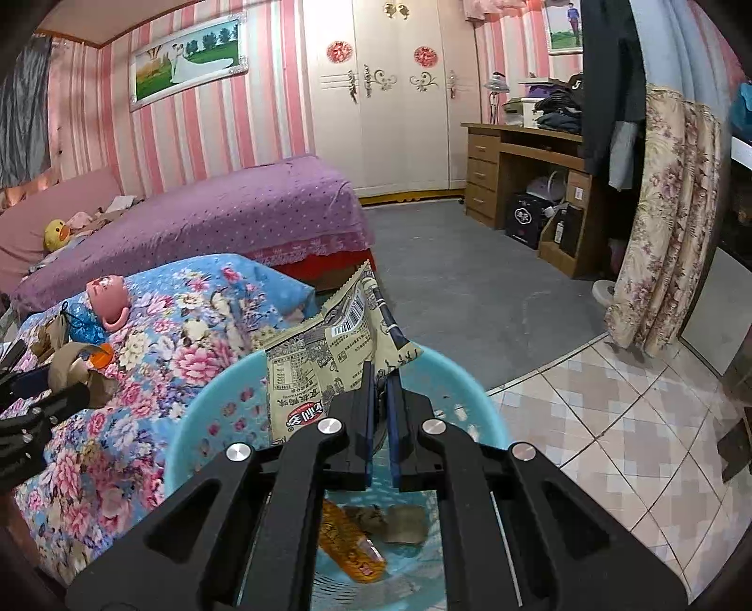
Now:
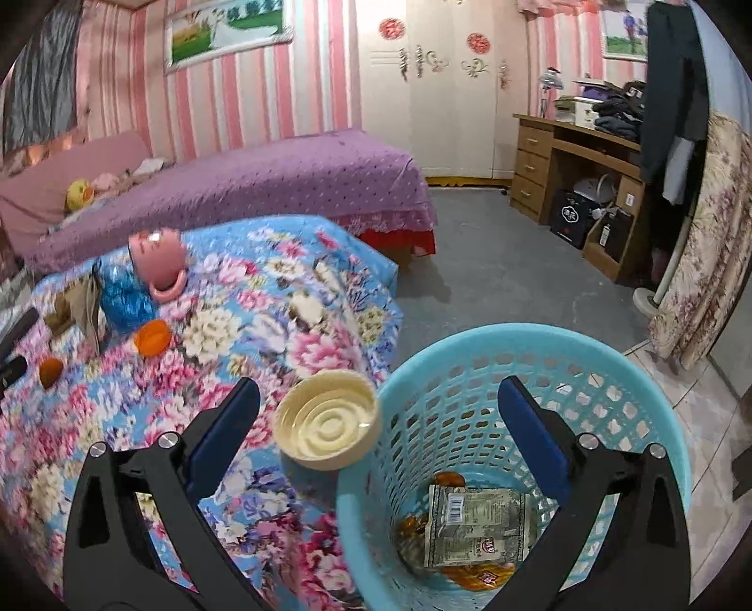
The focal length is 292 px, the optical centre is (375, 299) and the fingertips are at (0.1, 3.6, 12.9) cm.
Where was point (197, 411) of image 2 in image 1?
[120, 400]
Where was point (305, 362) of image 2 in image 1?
[180, 366]
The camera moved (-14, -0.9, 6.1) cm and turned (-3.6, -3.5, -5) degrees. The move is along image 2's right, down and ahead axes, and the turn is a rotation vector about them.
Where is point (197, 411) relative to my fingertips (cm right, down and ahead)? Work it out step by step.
Match in image 1: (120, 400)
Lens distortion: too large to triangulate
Depth by eye ≈ 16.2 cm
Right of the camera ≈ -12.3 cm
Down from the camera ≈ 7.8 cm
Offset = (right, down, depth) − fingertips = (-12.3, 7.8, 16.2) − (0.1, 3.6, 12.9) = (-12.4, 4.2, 3.3) cm
Between the fingers? no
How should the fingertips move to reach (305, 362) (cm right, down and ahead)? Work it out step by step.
Match in image 1: (180, 366)
Lens distortion: too large to triangulate
Depth by eye ≈ 20.0 cm
Right of the camera ≈ -5.0 cm
Down from the camera ≈ 4.5 cm
Offset = (right, down, depth) − fingertips = (-5.0, 4.5, 20.0) − (0.1, 3.6, 12.9) = (-5.1, 0.9, 7.1) cm
Between the fingers? no
